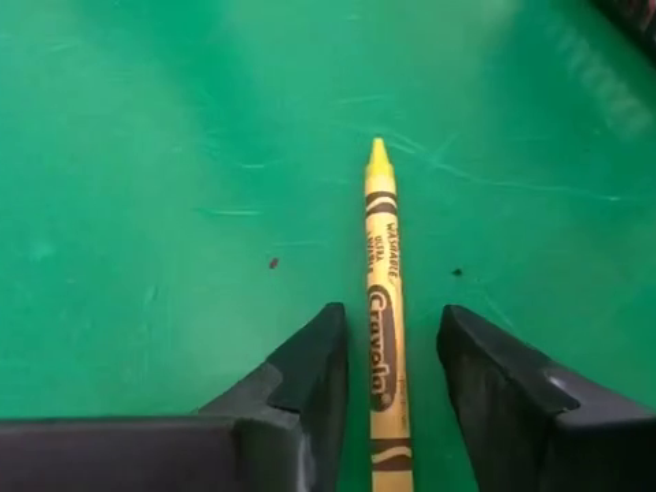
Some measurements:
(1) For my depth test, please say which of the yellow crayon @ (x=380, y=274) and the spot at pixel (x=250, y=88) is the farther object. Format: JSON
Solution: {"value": "spot at pixel (x=250, y=88)"}
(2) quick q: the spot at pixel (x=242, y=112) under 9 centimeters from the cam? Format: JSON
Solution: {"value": false}
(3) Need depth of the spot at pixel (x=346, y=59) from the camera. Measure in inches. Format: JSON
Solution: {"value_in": 5.4}
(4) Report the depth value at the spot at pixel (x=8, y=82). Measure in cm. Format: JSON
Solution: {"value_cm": 15.1}
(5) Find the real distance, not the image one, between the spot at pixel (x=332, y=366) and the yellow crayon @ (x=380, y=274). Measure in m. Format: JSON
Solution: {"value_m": 0.032}
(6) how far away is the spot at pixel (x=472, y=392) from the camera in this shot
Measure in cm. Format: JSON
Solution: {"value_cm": 8.3}
